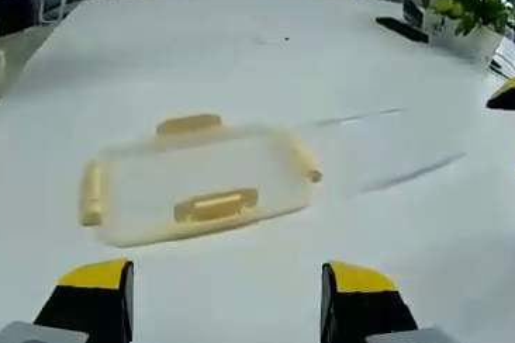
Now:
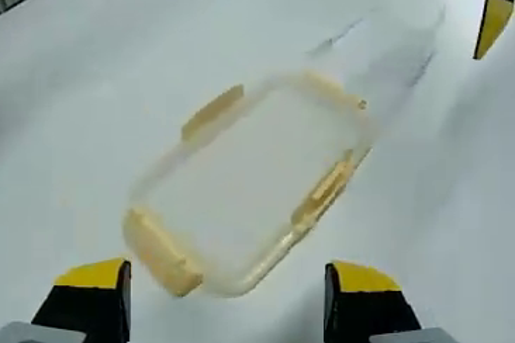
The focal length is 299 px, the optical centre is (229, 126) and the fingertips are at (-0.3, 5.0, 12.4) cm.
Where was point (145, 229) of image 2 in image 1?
[92, 173]
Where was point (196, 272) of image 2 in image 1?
[97, 211]
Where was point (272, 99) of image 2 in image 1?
[247, 140]
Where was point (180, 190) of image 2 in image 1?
[133, 167]
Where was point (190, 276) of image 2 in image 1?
[92, 212]
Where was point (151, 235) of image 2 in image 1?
[92, 176]
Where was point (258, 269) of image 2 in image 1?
[133, 237]
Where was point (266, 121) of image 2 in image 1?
[228, 153]
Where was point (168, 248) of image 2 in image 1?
[95, 188]
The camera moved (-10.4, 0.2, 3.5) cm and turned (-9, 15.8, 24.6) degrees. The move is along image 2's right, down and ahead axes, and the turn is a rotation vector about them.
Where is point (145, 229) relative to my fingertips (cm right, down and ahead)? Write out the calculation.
Match in image 1: (92, 173)
Lens distortion: noticeable, but triangulation still works here
With the camera's turn undone = (92, 173) rotated by (9, -15.8, -24.6) degrees = (13, 210)
Disparity in x = 13 − 145 = -132 px
Pixels from centre = 13 − 229 = -216 px
Depth = (focal length × move right − pixels from centre × move ahead) ÷ disparity = (299 × (-10.4) − (-216) × 3.5) ÷ (-132) = (-3109.6 − (-756)) ÷ (-132) = -2353.6 ÷ (-132) = 17.8 cm
Right of the camera ≈ -5.3 cm
Down from the camera ≈ 6.6 cm
From the fingertips = (right, down, depth) − fingertips = (-5.3, 6.6, 17.8) − (-0.3, 5.0, 12.4) = (-5.0, 1.6, 5.4) cm
Would the fingertips close on that exact spot? no
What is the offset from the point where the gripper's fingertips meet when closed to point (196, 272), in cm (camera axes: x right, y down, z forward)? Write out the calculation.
Match in image 1: (97, 211)
Lens distortion: noticeable, but triangulation still works here
With the camera's turn undone = (97, 211) rotated by (9, -15.8, -24.6) degrees = (41, 242)
Disparity in x = 41 − 196 = -155 px
Pixels from centre = 41 − 229 = -188 px
Depth = (focal length × move right − pixels from centre × move ahead) ÷ disparity = (299 × (-10.4) − (-188) × 3.5) ÷ (-155) = (-3109.6 − (-658)) ÷ (-155) = -2451.6 ÷ (-155) = 15.8 cm
Right of the camera ≈ -1.9 cm
Down from the camera ≈ 8.4 cm
From the fingertips = (right, down, depth) − fingertips = (-1.9, 8.4, 15.8) − (-0.3, 5.0, 12.4) = (-1.6, 3.4, 3.4) cm
Would the fingertips close on that exact spot? no
